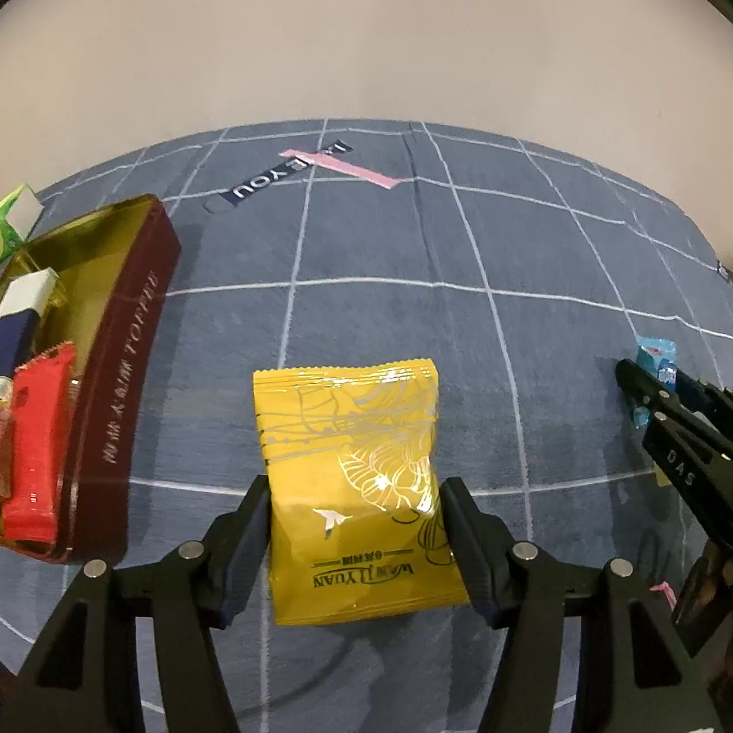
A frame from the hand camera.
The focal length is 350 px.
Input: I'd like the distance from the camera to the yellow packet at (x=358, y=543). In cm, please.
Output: ~10.0 cm
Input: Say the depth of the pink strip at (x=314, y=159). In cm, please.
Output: ~28.0 cm
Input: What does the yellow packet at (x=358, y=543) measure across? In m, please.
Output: ~0.053 m
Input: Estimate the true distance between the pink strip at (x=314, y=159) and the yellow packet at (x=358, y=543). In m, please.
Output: ~0.327 m
